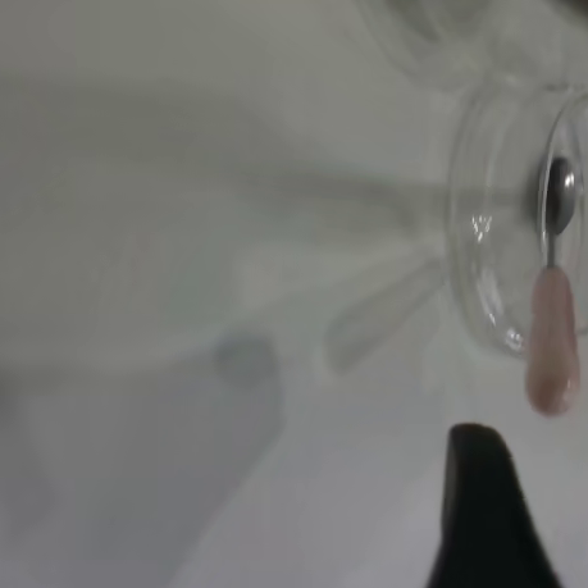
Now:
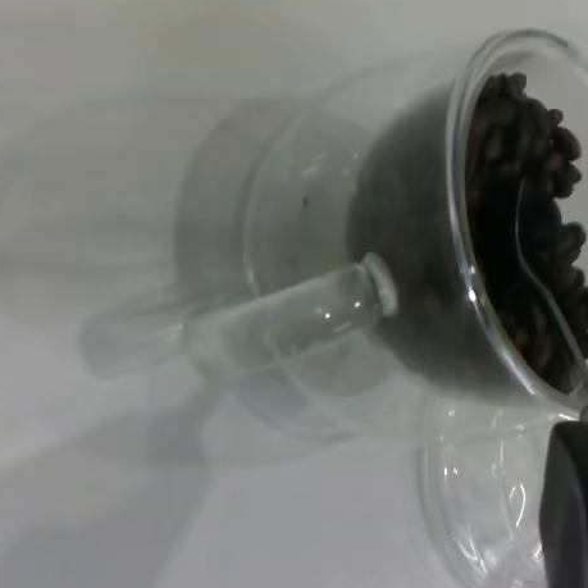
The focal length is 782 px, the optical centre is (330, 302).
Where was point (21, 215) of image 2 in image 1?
out of view
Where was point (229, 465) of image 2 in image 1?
[308, 39]
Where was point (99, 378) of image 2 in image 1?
out of view
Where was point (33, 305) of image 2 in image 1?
out of view
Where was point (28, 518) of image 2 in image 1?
out of view
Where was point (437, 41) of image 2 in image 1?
out of view
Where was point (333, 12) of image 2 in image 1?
out of view
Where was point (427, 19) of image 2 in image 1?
out of view
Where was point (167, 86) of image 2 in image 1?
out of view
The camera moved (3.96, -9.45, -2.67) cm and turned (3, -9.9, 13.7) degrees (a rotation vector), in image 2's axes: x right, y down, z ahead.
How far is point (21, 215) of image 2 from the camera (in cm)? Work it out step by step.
Same point in image 1: out of view, so can't triangulate
Estimated depth ≈ 18.0 cm
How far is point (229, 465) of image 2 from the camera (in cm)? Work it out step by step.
Same point in image 1: (308, 39)
Lens distortion: small
Without the rotation = (308, 39) rotated by (-3, 9.9, -13.7) degrees = (385, 79)
Disparity in y = 79 - 465 = -386 px
Pixels from centre = 79 - 302 = -223 px
Depth = (focal length · move down - pixels from centre · move ahead) / disparity = (782 · (-9.45) - (-223) · (-2.67)) / (-386) = (-7389.9 - 595.41) / (-386) = -7985.31 / (-386) = 20.7 cm
